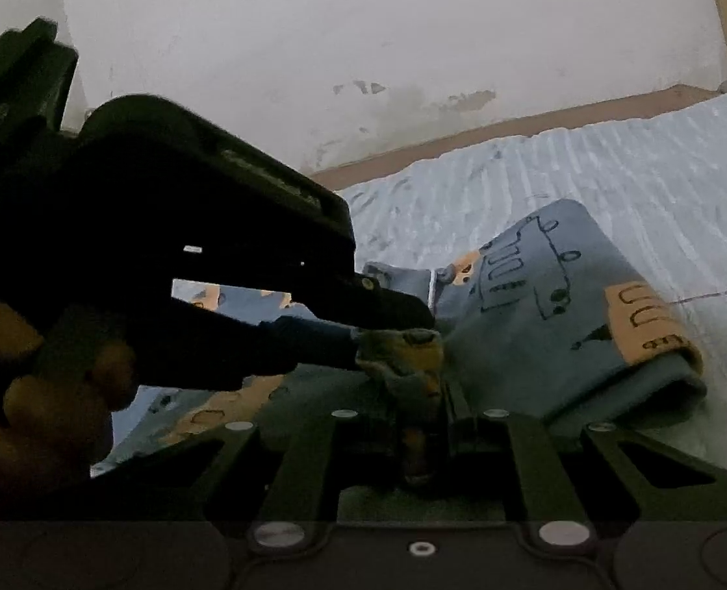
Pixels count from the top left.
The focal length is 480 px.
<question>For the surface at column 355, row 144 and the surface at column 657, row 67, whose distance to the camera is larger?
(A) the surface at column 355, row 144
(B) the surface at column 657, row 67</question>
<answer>A</answer>
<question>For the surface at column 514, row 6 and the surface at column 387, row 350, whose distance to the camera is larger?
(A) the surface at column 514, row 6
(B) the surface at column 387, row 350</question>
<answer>A</answer>
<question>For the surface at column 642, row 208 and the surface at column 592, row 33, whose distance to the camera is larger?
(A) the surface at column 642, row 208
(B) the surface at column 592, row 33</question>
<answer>B</answer>
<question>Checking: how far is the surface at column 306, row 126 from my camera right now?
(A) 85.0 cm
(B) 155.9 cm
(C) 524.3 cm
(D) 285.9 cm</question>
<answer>B</answer>
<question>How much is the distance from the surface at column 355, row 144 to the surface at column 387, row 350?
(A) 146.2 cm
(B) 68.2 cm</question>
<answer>A</answer>
